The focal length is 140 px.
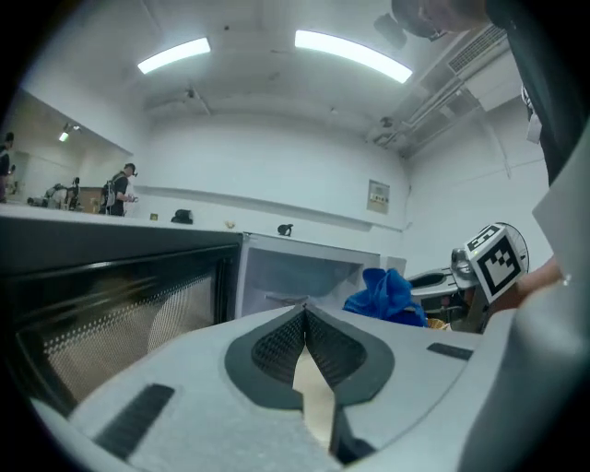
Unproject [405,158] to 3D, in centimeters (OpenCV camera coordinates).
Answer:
(219.2, -161.1, 222.3)

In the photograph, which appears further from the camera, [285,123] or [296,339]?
[285,123]

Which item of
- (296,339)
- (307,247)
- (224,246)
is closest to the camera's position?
(296,339)

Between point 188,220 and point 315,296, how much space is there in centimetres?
242.7

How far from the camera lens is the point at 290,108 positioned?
71.15 inches

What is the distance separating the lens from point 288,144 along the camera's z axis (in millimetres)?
2036

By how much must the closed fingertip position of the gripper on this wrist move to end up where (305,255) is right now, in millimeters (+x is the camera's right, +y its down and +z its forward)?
(8, -11, 189)

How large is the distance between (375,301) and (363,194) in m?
2.389

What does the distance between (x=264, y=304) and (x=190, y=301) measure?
0.290m

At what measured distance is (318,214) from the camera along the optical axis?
7.201ft

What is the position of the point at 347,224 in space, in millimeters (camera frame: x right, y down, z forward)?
(810, -198, 2240)

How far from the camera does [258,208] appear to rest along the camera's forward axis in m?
2.115

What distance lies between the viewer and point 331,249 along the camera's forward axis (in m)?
0.303

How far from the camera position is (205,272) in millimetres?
167

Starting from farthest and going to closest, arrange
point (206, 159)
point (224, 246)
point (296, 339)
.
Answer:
1. point (206, 159)
2. point (224, 246)
3. point (296, 339)

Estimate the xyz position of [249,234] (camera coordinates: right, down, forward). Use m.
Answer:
(-0.098, -0.004, 0.272)

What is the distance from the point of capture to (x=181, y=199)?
199.1 centimetres

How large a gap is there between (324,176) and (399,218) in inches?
63.05

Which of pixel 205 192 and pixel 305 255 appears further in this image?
pixel 205 192

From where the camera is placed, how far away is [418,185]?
1.977 metres

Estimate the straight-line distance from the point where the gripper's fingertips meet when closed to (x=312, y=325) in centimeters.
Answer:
2.3

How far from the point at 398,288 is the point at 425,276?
7.3cm

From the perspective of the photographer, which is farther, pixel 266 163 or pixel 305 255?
pixel 266 163

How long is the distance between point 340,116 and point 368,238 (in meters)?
2.119

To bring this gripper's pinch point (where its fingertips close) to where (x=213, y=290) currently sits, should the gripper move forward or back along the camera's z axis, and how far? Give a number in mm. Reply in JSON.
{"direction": "forward", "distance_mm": 90}

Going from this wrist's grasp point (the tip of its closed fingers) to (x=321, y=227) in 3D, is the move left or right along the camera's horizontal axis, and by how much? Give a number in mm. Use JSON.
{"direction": "right", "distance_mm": 360}

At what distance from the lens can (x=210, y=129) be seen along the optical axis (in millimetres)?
1908
